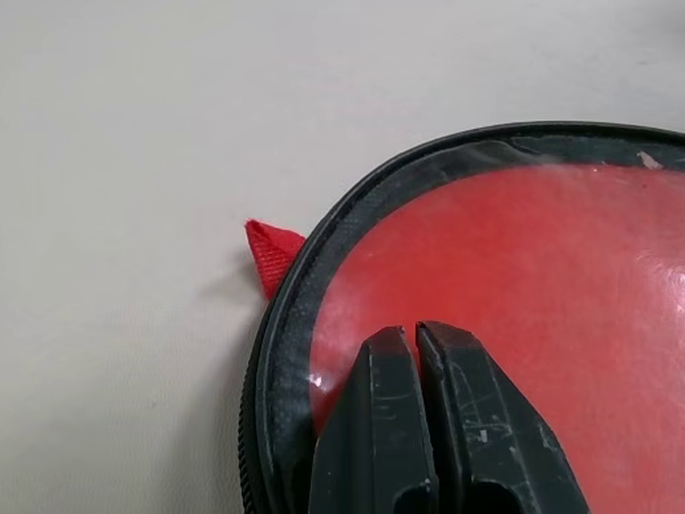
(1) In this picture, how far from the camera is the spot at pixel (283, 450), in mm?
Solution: approx. 91 mm
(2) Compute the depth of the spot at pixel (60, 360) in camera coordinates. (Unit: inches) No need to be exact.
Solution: approx. 5 in
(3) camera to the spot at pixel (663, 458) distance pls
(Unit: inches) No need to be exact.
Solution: approx. 4 in
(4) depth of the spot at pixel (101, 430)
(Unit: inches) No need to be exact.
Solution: approx. 5 in
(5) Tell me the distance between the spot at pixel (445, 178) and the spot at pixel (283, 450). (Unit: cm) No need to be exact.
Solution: approx. 9 cm
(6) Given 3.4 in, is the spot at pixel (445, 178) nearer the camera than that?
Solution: no
